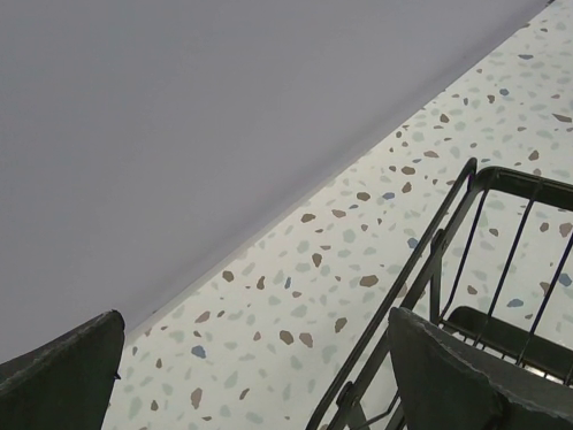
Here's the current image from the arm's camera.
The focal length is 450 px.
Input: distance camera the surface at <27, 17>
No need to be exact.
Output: Around 0.35 m
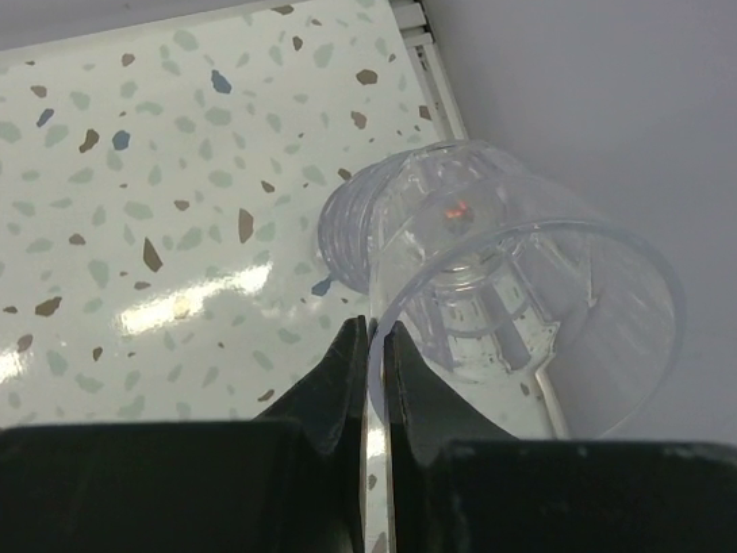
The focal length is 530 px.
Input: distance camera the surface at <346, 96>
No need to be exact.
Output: Around 0.46 m
